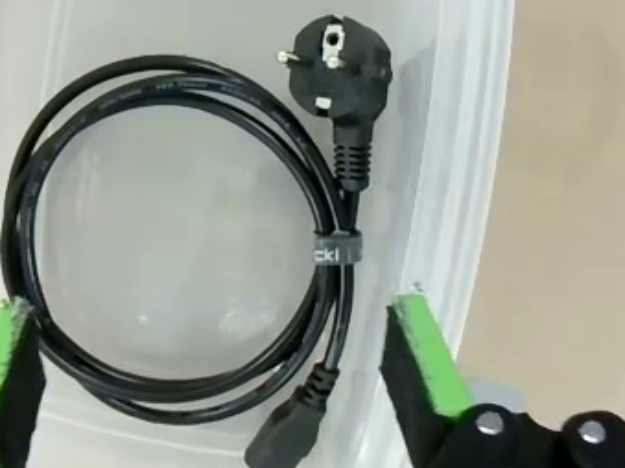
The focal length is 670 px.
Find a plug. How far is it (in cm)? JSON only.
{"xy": [340, 61], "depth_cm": 22.8}
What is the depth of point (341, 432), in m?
0.30
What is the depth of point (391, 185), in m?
0.28
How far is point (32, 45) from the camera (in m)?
0.29
